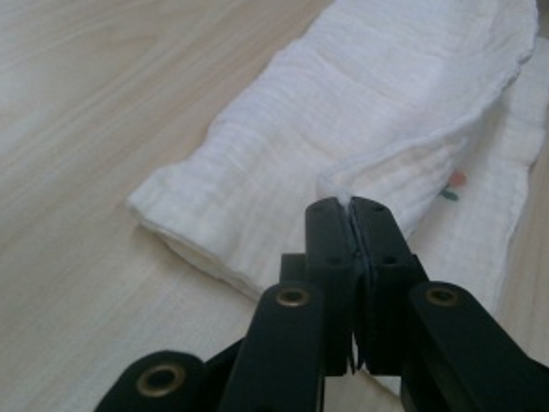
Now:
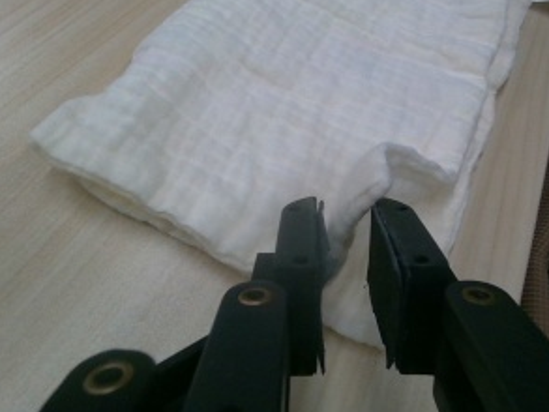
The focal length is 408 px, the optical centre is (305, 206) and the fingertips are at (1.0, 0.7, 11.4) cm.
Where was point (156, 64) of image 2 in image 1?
[233, 138]
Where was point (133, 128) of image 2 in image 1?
[215, 195]
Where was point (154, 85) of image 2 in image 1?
[232, 156]
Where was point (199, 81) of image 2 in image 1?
[268, 154]
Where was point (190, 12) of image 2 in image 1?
[259, 90]
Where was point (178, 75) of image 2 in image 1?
[252, 148]
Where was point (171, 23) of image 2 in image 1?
[244, 100]
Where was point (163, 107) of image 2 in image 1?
[239, 177]
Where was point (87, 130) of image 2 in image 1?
[175, 195]
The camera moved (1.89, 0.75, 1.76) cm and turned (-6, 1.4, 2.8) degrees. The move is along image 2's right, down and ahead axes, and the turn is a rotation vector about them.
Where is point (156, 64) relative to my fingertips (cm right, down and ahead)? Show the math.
In image 1: (233, 138)
Lens distortion: small
Corrected for the turn = (233, 138) rotated by (6, -1.4, -2.8) degrees = (216, 97)
Shift in x = 216 - 156 = 60 px
Pixels from centre = 216 - 305 = -89 px
Depth = (focal length * move right - pixels from centre * move ahead) / shift = (408 * 1.89 - (-89) * 1.76) / 60 = (771.12 - (-156.64)) / 60 = 927.76 / 60 = 15.5 cm
Right of the camera = (x - centre x) * depth / focal length = (156 - 305) * 15.5 / 408 = -5.7 cm
Down from the camera = (y - centre y) * depth / focal length = (64 - 206) * 15.5 / 408 = -5.4 cm
From the fingertips = (right, down, depth) - fingertips = (-5.7, -5.4, 15.5) - (1.0, 0.7, 11.4) = (-6.7, -6.1, 4.1) cm
Between the fingers? no
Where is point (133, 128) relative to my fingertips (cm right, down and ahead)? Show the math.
In image 1: (215, 195)
Lens distortion: small
Corrected for the turn = (215, 195) rotated by (6, -1.4, -2.8) degrees = (202, 157)
Shift in x = 202 - 133 = 69 px
Pixels from centre = 202 - 305 = -103 px
Depth = (focal length * move right - pixels from centre * move ahead) / shift = (408 * 1.89 - (-103) * 1.76) / 69 = (771.12 - (-181.28)) / 69 = 952.4 / 69 = 13.8 cm
Right of the camera = (x - centre x) * depth / focal length = (133 - 305) * 13.8 / 408 = -5.8 cm
Down from the camera = (y - centre y) * depth / focal length = (128 - 206) * 13.8 / 408 = -2.6 cm
From the fingertips = (right, down, depth) - fingertips = (-5.8, -2.6, 13.8) - (1.0, 0.7, 11.4) = (-6.8, -3.3, 2.4) cm
Between the fingers? no
